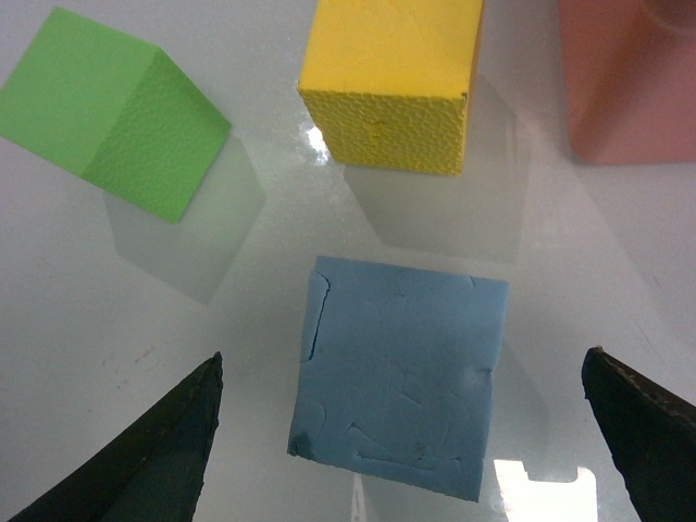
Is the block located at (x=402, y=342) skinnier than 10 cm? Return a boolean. true
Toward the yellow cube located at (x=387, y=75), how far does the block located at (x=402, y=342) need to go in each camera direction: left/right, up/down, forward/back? 0.2 cm to the left, then 8.9 cm up, then 2.9 cm forward
